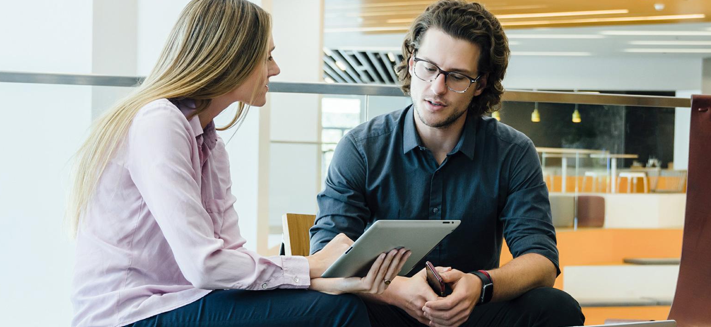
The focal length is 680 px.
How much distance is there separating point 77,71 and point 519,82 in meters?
12.2

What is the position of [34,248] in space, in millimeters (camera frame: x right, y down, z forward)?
(-1381, 364, 2861)

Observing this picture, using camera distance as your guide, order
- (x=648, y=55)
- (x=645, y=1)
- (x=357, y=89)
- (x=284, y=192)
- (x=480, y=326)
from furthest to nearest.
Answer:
(x=648, y=55) → (x=645, y=1) → (x=284, y=192) → (x=357, y=89) → (x=480, y=326)

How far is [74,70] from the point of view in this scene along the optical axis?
3514mm

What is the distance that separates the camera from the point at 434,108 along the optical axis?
1737 millimetres

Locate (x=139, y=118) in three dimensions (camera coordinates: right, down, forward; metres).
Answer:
(-0.40, -0.08, 1.24)

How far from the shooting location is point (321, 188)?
3319mm

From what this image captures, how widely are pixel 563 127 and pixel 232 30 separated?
2272 millimetres

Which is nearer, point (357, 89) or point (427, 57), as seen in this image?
point (427, 57)

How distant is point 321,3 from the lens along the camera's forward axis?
7.39 meters

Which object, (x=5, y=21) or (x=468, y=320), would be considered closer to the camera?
(x=468, y=320)

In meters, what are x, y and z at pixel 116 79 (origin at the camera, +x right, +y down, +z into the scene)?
(-0.93, -0.33, 2.61)

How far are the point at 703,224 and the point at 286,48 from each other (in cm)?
534

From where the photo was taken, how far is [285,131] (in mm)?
3355

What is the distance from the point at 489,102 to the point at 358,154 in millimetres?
407

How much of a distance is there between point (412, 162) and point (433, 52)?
0.29 meters

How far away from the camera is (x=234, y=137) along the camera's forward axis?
3446 mm

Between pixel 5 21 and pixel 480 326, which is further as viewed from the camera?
pixel 5 21

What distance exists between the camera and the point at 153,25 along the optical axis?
13.2 feet

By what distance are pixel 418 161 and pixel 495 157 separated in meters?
0.20

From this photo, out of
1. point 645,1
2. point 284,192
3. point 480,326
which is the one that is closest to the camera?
point 480,326

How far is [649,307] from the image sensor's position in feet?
12.0

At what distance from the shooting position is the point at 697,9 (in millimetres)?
9451
